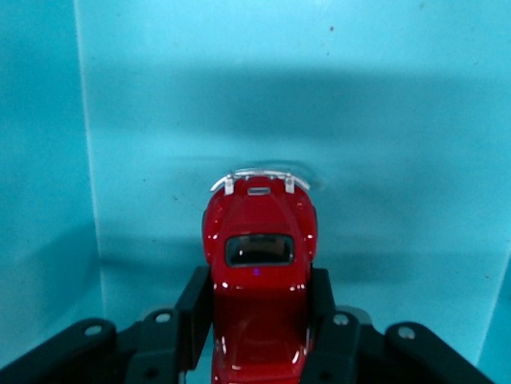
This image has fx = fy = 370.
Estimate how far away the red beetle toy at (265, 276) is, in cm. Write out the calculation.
Actual size ≈ 3.5 cm
Edge pixels: (211, 276), (310, 276)
Size in pixels = 310 − 211 = 99 px
Distance = focal length × actual size / size in pixels = 370 × 3.5 / 99 = 13.1 cm
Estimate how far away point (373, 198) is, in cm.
18.5
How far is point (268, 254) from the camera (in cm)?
13.1
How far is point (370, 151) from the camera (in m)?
0.18
